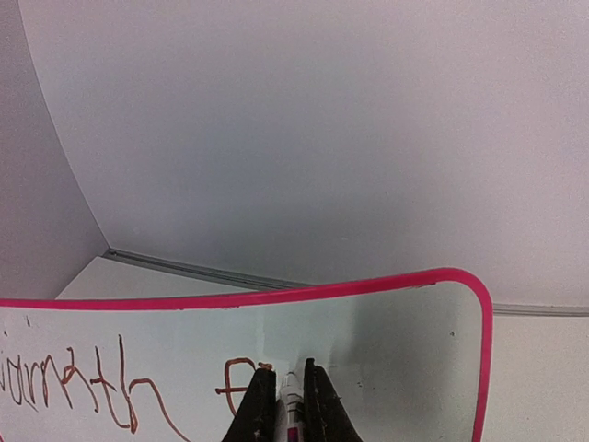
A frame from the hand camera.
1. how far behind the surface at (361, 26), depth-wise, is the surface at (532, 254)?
0.068 meters
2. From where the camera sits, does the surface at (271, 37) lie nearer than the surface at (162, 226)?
yep
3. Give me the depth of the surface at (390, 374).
0.132 meters
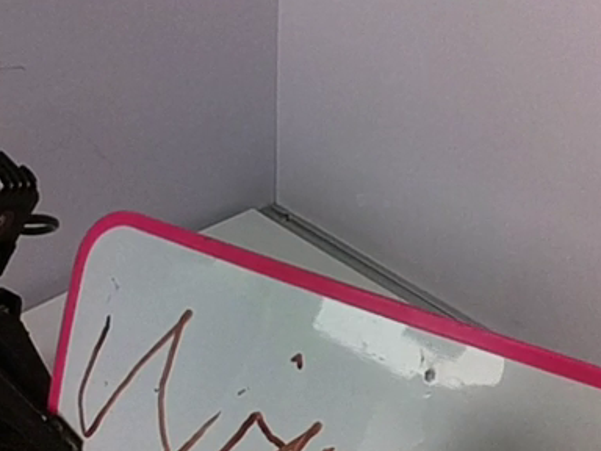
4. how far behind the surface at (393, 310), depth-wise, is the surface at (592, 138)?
0.250 meters
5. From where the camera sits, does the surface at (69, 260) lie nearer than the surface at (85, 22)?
nope
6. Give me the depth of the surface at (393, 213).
0.617 meters
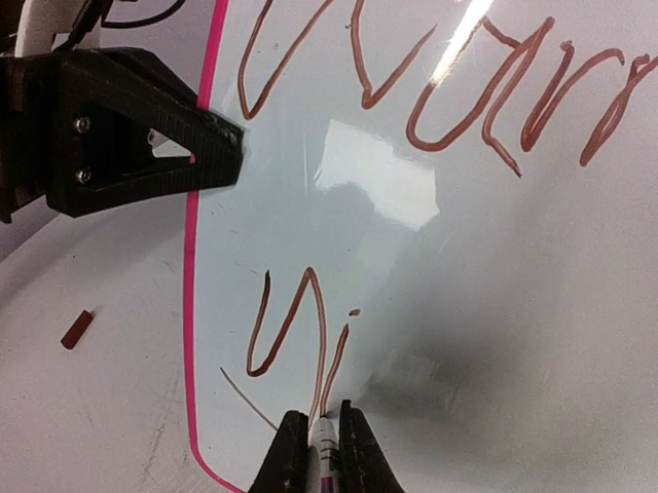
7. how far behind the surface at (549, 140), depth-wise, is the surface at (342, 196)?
0.028 meters
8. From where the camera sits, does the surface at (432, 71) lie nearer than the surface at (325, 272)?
yep
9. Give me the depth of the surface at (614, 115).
0.073 meters
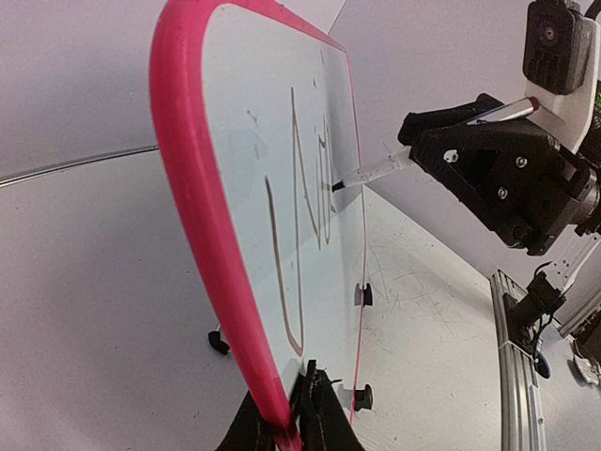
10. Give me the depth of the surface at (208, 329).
0.294 meters
